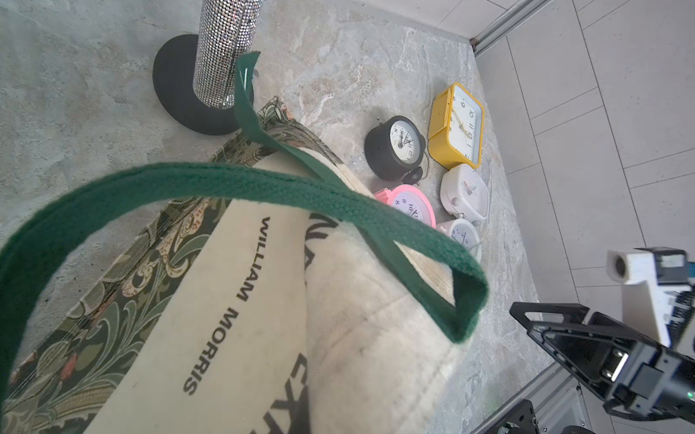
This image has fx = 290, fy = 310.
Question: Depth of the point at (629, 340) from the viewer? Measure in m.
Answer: 0.278 meters.

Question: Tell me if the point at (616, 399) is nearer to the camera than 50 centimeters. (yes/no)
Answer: Yes.

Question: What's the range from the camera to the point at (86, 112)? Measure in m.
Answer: 0.261 meters.

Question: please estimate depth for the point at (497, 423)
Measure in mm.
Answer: 486 millimeters.

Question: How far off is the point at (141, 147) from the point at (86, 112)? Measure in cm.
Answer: 5.4 centimeters.

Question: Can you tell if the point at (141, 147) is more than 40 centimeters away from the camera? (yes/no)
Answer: No.

